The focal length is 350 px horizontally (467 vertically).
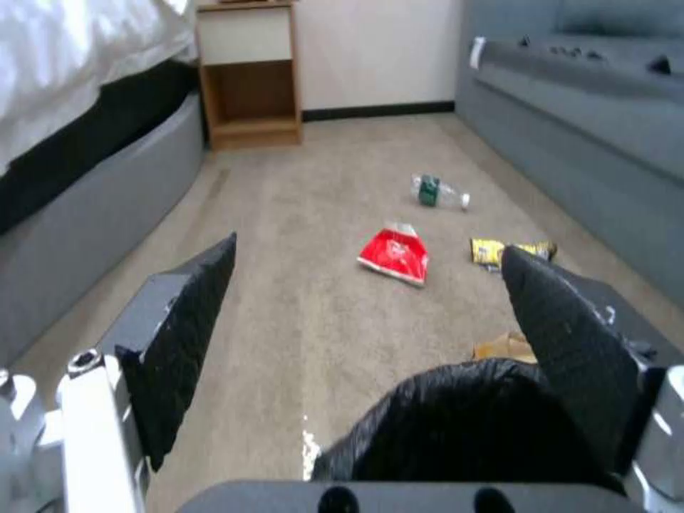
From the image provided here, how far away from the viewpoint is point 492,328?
2.235ft

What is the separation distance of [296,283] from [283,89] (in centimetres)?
115.9

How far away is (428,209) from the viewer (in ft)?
3.48

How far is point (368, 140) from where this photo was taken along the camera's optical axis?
1.57 m

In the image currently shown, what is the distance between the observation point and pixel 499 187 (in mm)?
1158

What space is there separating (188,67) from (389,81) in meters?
0.97

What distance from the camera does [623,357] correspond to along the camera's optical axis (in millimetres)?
81

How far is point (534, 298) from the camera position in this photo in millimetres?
116

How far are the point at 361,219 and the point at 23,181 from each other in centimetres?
75.2

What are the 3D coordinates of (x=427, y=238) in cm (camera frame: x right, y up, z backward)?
(22.5, 3.5, -93.3)

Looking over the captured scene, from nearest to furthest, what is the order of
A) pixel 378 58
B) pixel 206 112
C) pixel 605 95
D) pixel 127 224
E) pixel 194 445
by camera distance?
pixel 194 445, pixel 605 95, pixel 127 224, pixel 206 112, pixel 378 58

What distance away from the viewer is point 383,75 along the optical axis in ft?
5.92

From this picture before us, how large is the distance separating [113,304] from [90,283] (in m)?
0.09

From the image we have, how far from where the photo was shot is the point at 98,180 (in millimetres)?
818

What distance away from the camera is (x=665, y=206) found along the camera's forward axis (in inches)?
27.81

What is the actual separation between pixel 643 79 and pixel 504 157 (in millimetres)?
601

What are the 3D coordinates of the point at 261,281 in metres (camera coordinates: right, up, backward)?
(-0.191, -0.044, -0.819)

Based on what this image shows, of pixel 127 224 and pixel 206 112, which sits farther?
pixel 206 112

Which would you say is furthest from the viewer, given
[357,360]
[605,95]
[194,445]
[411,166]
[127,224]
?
[411,166]

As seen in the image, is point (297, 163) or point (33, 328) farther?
point (297, 163)

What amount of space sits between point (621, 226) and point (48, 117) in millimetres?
1216

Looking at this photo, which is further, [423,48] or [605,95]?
[423,48]

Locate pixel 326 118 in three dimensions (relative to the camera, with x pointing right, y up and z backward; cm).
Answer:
(-8.9, 54.8, -185.6)
